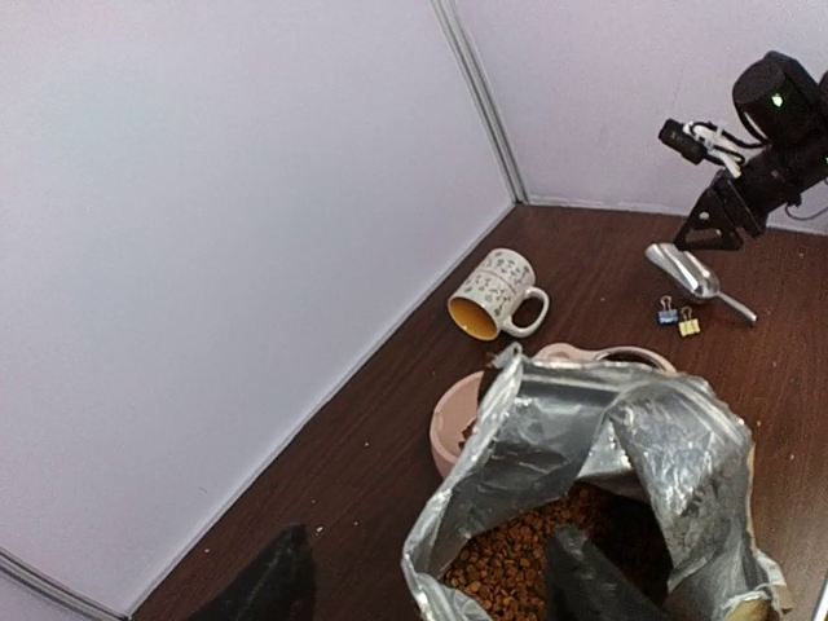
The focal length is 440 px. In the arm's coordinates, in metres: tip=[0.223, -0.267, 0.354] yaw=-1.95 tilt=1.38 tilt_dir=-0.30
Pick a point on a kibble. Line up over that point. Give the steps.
Kibble: pixel (518, 550)
Going straight down, the gripper lands: below the picture
Error right in the picture: about -0.011 m
Error up in the picture: about 0.077 m
Picture right, in the arm's axes = (cos(yaw), sin(yaw)) = (cos(-1.95), sin(-1.95)) = (-0.370, -0.929)
Picture up, in the arm's axes = (-sin(yaw), cos(yaw)) = (0.929, -0.370)
Move = error right * picture right + error up * picture up = -0.011 * (-0.370, -0.929) + 0.077 * (0.929, -0.370) = (0.076, -0.018) m
New position = tip + move = (0.223, -0.267) + (0.076, -0.018) = (0.299, -0.285) m
Length of the move = sqrt(0.076^2 + (-0.018)^2) = 0.078 m
Lined up before moving (within 0.02 m)? 0.078 >= 0.02, so no
